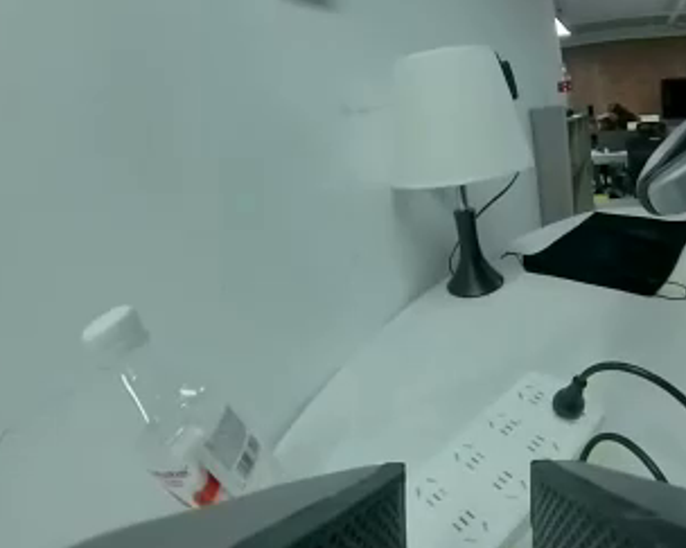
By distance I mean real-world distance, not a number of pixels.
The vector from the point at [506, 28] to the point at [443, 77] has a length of 0.82 meters.
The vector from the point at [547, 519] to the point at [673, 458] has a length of 0.22 meters.
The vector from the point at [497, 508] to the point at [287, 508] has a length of 0.19 meters.
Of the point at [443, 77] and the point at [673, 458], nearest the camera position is the point at [673, 458].
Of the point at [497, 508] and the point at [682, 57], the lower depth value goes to the point at [497, 508].
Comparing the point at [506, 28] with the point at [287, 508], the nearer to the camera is the point at [287, 508].
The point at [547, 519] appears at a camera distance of 0.07 meters.
